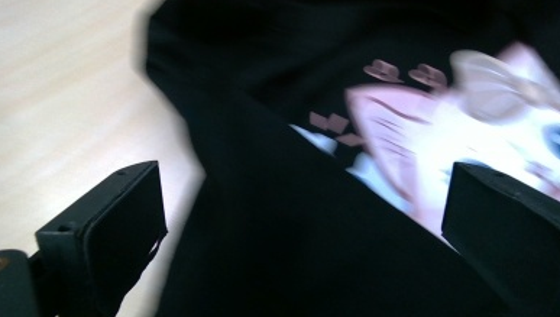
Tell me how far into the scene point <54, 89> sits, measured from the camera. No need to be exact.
About 19 cm from the camera.

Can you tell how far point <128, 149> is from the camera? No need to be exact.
17 cm from the camera.

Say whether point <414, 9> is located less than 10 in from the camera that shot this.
yes

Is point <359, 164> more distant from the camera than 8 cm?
yes

